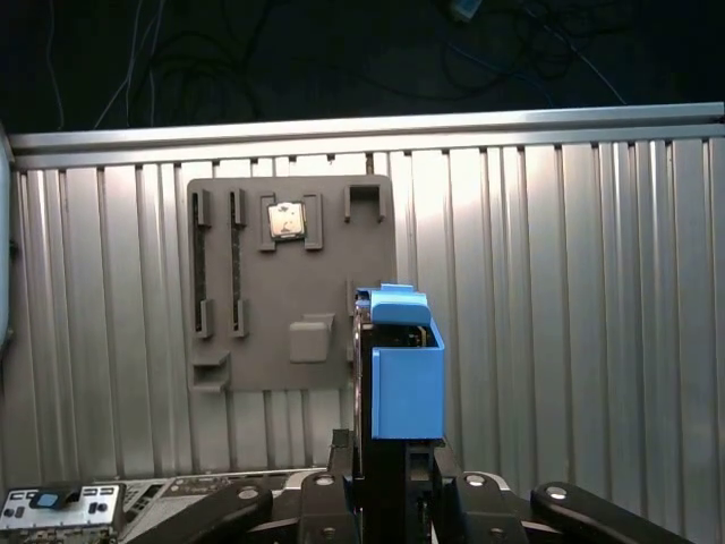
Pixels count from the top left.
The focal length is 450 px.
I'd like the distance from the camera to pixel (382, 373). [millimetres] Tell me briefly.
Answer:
Somewhere near 118 mm.
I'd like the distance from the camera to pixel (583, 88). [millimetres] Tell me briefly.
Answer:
Somewhere near 1313 mm.
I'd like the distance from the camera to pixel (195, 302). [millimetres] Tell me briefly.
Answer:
Somewhere near 435 mm.
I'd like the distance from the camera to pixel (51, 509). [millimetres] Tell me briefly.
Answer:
Somewhere near 334 mm.
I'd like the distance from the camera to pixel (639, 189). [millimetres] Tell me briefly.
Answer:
Somewhere near 474 mm.
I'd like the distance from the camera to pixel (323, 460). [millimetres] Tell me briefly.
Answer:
Somewhere near 471 mm.
